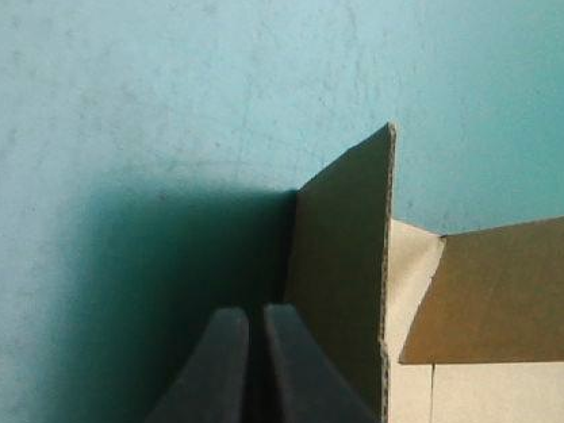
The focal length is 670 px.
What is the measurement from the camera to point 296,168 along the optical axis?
0.275 metres

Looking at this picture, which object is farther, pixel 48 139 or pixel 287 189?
pixel 287 189

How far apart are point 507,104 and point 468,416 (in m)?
0.186

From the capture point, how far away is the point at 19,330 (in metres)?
0.186

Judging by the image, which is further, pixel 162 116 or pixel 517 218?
pixel 517 218

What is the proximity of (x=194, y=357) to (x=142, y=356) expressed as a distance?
12.5 cm

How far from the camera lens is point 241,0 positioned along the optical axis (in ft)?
0.842

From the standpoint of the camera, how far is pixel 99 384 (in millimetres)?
204

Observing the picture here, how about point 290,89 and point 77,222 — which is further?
point 290,89

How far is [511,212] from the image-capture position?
0.409 m

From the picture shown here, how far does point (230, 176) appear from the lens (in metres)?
0.248

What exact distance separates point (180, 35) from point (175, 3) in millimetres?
12

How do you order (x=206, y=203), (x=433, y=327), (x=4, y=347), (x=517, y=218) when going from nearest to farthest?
(x=4, y=347) → (x=206, y=203) → (x=433, y=327) → (x=517, y=218)

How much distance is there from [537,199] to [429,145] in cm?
12.4

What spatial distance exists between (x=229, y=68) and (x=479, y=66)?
19.7 centimetres

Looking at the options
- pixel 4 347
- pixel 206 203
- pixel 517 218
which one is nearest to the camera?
pixel 4 347

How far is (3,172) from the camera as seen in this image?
0.184m

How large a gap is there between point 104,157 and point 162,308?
2.13 inches

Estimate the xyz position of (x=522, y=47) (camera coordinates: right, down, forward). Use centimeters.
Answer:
(15.2, -10.4, 43.2)

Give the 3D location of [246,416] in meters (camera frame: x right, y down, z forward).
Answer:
(-0.005, 0.030, 0.099)

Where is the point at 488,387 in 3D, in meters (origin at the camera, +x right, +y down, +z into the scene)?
(0.105, 0.090, 0.355)

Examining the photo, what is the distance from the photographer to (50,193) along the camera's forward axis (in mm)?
195

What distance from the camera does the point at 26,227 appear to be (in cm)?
18.9
